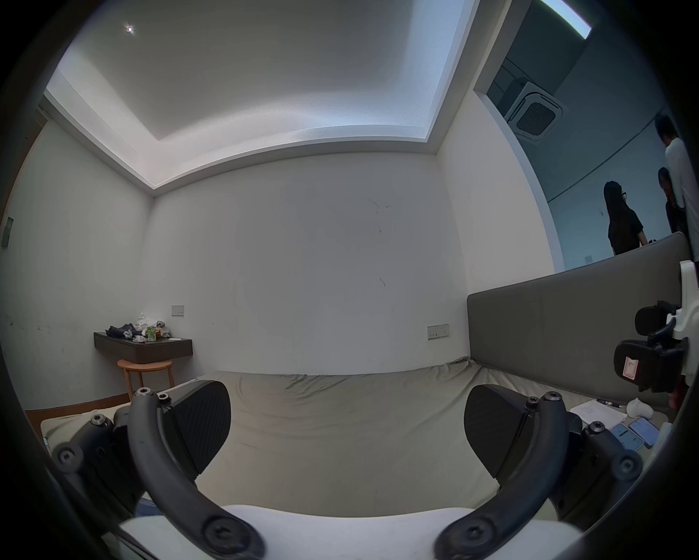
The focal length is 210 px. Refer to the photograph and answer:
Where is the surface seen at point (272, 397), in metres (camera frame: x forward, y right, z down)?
(0.953, -0.418, 0.623)

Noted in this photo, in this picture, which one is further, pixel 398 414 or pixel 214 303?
pixel 214 303

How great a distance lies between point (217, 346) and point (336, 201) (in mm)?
1542

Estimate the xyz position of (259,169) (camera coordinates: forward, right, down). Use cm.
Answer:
(167.9, -86.2, -106.8)

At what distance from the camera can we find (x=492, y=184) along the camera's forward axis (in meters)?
1.018

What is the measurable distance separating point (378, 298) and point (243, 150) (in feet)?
6.266

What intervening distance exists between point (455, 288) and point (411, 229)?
0.574 metres

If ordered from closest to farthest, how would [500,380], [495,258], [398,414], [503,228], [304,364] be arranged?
[398,414], [500,380], [503,228], [495,258], [304,364]

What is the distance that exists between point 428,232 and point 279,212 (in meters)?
1.229

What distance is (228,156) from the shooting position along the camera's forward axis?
5.113ft

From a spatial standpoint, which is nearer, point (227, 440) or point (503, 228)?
point (227, 440)

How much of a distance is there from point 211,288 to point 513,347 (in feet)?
7.082

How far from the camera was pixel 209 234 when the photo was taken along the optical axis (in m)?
1.570

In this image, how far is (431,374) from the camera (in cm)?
118.4

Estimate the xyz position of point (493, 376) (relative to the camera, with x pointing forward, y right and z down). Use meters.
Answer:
(0.917, 0.818, 0.541)

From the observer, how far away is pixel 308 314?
1.453 metres

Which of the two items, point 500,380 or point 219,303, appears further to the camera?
point 219,303

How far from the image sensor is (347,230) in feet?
5.111

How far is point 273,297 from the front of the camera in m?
1.475

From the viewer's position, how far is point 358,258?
152.0 cm

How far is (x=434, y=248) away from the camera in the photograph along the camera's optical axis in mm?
1525

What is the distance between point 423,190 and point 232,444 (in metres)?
2.041

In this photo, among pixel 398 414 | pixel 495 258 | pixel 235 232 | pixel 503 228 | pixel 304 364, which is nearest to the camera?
pixel 398 414
